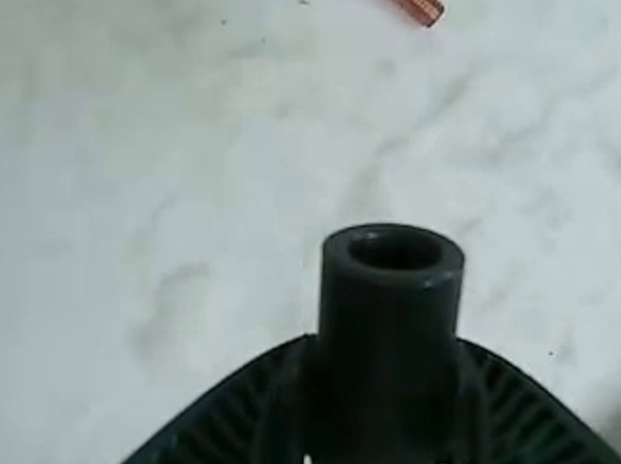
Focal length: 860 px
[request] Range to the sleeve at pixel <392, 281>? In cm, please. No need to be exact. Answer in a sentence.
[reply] The camera is separated from the sleeve at pixel <392, 281> by 12cm.
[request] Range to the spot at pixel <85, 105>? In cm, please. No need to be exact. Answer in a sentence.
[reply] The camera is separated from the spot at pixel <85, 105> by 25cm.
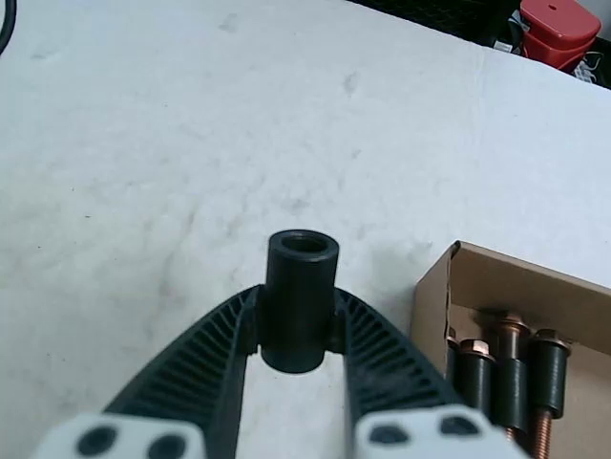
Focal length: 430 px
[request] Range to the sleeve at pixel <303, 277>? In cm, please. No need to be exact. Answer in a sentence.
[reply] The camera is separated from the sleeve at pixel <303, 277> by 11cm.
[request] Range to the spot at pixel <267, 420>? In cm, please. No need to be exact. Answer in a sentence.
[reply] The camera is separated from the spot at pixel <267, 420> by 20cm.
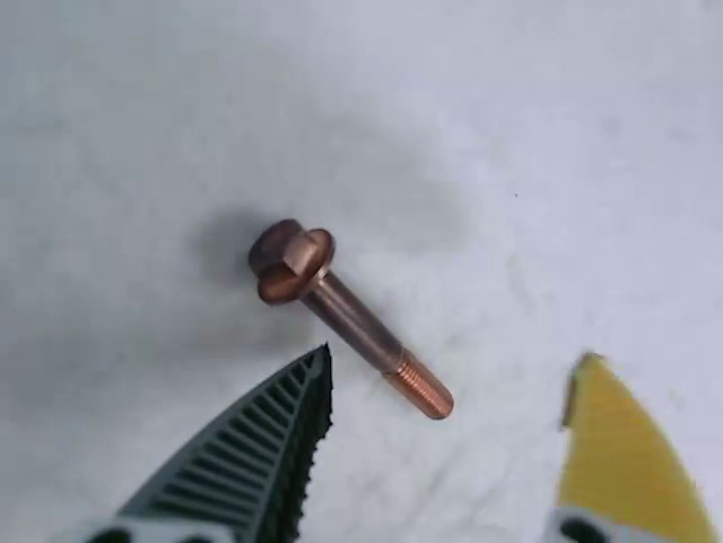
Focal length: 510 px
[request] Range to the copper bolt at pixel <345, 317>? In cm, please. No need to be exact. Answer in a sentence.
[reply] The camera is separated from the copper bolt at pixel <345, 317> by 13cm.
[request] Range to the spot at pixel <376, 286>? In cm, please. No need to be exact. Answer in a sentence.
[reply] The camera is separated from the spot at pixel <376, 286> by 15cm.
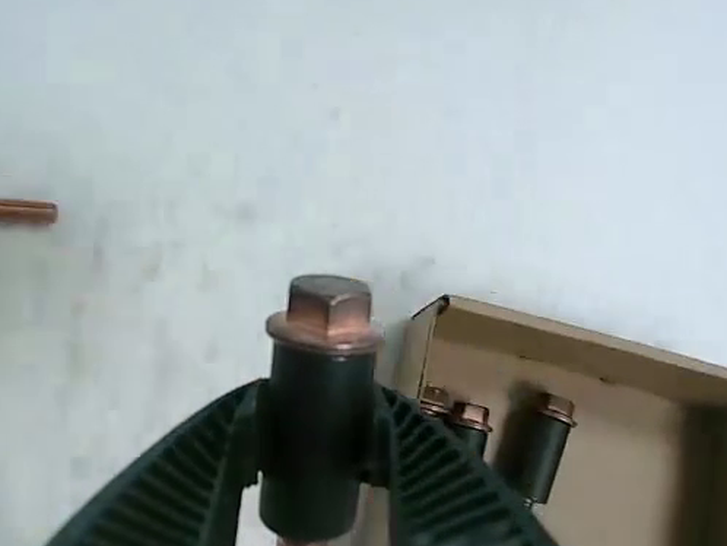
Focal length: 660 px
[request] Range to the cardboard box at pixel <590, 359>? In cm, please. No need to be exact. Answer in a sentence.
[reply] The camera is separated from the cardboard box at pixel <590, 359> by 28cm.
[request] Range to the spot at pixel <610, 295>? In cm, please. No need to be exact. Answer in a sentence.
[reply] The camera is separated from the spot at pixel <610, 295> by 32cm.
